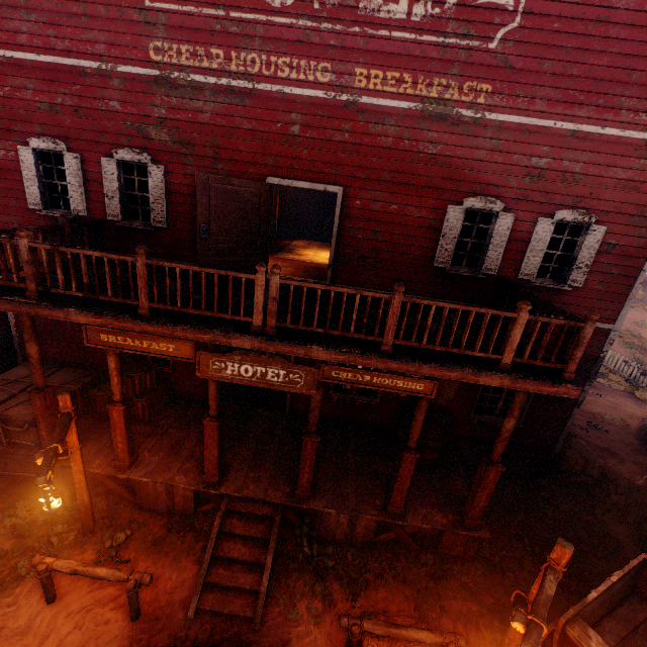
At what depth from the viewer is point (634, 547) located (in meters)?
8.04

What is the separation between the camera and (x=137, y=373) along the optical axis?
8.41 metres

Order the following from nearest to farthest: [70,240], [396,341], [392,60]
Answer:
[396,341] < [392,60] < [70,240]

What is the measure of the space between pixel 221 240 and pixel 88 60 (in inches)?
183

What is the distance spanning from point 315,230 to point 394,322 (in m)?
15.3

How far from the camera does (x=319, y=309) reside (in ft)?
22.2

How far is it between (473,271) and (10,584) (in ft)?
36.1

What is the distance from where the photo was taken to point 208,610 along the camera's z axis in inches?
222

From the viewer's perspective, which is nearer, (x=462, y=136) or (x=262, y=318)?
(x=262, y=318)

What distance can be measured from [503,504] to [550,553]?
523cm

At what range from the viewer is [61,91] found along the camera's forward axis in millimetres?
7082

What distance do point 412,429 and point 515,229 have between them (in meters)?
5.04

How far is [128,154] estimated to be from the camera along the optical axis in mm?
7383

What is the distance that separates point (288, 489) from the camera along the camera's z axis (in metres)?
7.14

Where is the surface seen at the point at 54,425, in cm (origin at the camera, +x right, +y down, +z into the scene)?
(-579, 218, 695)

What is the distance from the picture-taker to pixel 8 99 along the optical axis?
724 cm

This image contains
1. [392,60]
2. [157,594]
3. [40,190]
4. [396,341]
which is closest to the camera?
[396,341]

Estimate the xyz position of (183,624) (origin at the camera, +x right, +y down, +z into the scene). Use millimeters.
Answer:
(-2396, 5146, 5535)

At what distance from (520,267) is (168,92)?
8767mm

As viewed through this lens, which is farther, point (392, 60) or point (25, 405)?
point (25, 405)

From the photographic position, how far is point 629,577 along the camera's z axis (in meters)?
5.93

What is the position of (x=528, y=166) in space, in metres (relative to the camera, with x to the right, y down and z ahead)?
(4.35, -3.34, 6.87)
